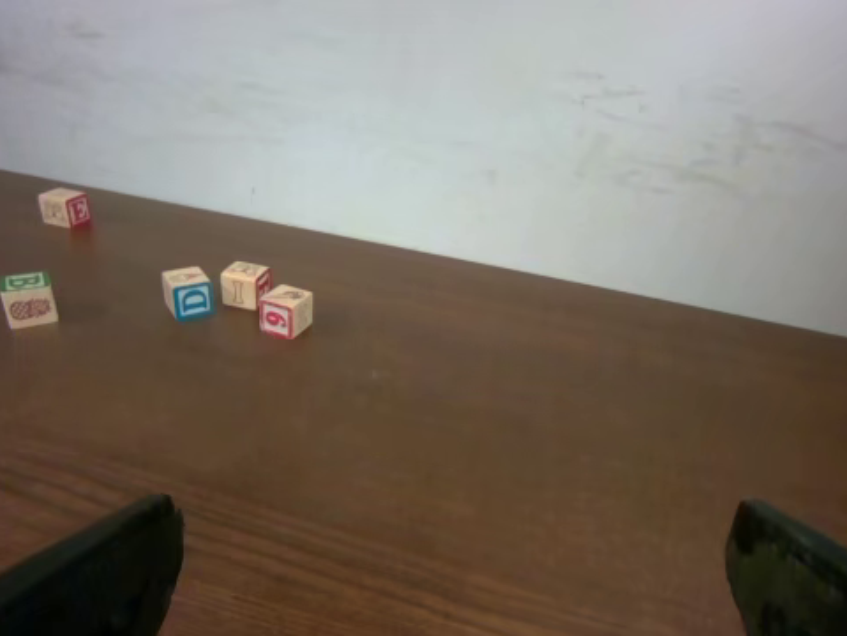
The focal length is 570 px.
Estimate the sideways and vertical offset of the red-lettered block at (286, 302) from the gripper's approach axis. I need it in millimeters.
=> 131 mm left / 105 mm down
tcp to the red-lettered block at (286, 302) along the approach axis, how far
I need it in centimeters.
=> around 33.8 cm
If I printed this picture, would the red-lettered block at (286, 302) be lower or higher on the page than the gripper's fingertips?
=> higher
